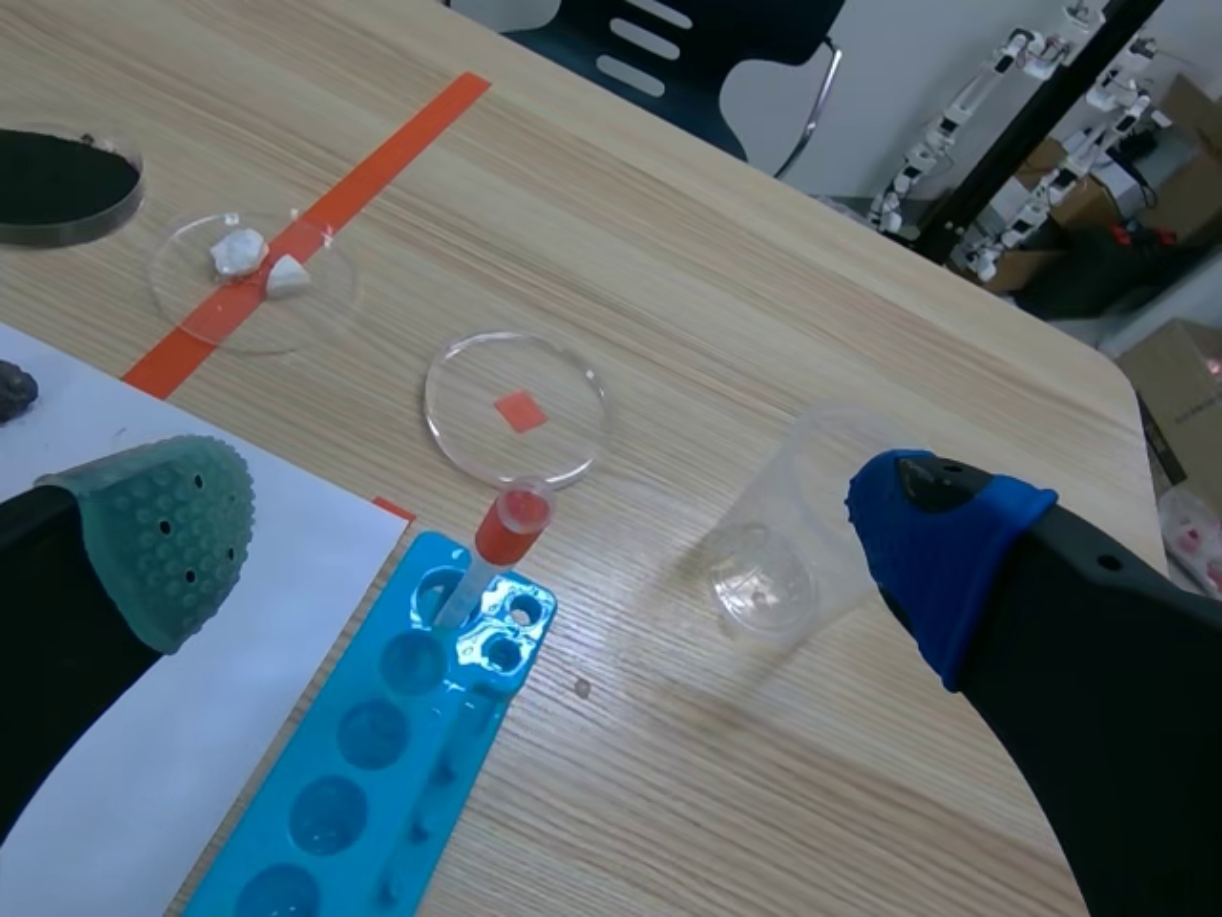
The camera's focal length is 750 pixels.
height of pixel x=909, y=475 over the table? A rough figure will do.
Its height is 8 in.

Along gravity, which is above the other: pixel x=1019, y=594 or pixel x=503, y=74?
Pixel x=1019, y=594 is higher.

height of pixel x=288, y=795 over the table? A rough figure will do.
Its height is 3 in.

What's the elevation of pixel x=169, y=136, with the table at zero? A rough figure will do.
Its height is 0 in.

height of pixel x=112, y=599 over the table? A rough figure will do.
It's 8 in up.

